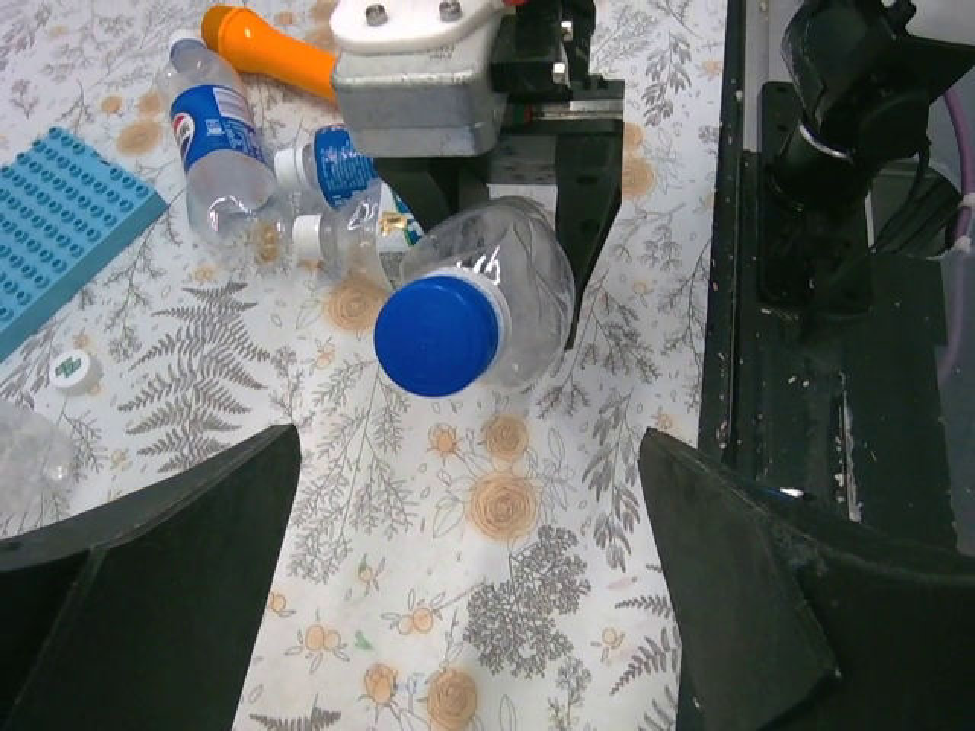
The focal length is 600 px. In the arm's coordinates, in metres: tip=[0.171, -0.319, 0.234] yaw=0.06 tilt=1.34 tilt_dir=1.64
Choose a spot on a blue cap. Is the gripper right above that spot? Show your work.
Blue cap: pixel (437, 328)
Spot straight below the gripper: (499, 567)
Gap right in the image ≈ -0.006 m
Gap up in the image ≈ 0.022 m
Image right, in the arm's axes = (cos(yaw), sin(yaw)) = (cos(0.06), sin(0.06)) = (0.998, 0.060)
Image up, in the arm's axes = (-sin(yaw), cos(yaw)) = (-0.060, 0.998)
Move = gap right × image right + gap up × image up = -0.006 × (0.998, 0.060) + 0.022 × (-0.060, 0.998) = (-0.007, 0.022) m
Goal = tip + move = (0.171, -0.319) + (-0.007, 0.022) = (0.164, -0.297) m
Length of the move = √((-0.007)² + 0.022²) = 0.023 m
Lined up (within 0.02 m)? 0.023 ≥ 0.02, so no
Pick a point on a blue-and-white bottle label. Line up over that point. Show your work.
Blue-and-white bottle label: pixel (210, 118)
Spot straight below the gripper: (499, 567)
Gap right in the image ≈ -0.197 m
Gap up in the image ≈ 0.294 m
Image right, in the arm's axes = (cos(yaw), sin(yaw)) = (cos(0.06), sin(0.06)) = (0.998, 0.060)
Image up, in the arm's axes = (-sin(yaw), cos(yaw)) = (-0.060, 0.998)
Move = gap right × image right + gap up × image up = -0.197 × (0.998, 0.060) + 0.294 × (-0.060, 0.998) = (-0.214, 0.282) m
Goal = tip + move = (0.171, -0.319) + (-0.214, 0.282) = (-0.043, -0.037) m
Length of the move = √((-0.214)² + 0.282²) = 0.354 m
Lined up already (within 0.02 m)? 0.354 ≥ 0.02, so no
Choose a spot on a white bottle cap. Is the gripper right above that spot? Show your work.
White bottle cap: pixel (76, 372)
Spot straight below the gripper: (499, 567)
Gap right in the image ≈ -0.282 m
Gap up in the image ≈ 0.125 m
Image right, in the arm's axes = (cos(yaw), sin(yaw)) = (cos(0.06), sin(0.06)) = (0.998, 0.060)
Image up, in the arm's axes = (-sin(yaw), cos(yaw)) = (-0.060, 0.998)
Move = gap right × image right + gap up × image up = -0.282 × (0.998, 0.060) + 0.125 × (-0.060, 0.998) = (-0.289, 0.108) m
Goal = tip + move = (0.171, -0.319) + (-0.289, 0.108) = (-0.118, -0.211) m
Length of the move = √((-0.289)² + 0.108²) = 0.309 m
Lined up (within 0.02 m)? 0.309 ≥ 0.02, so no
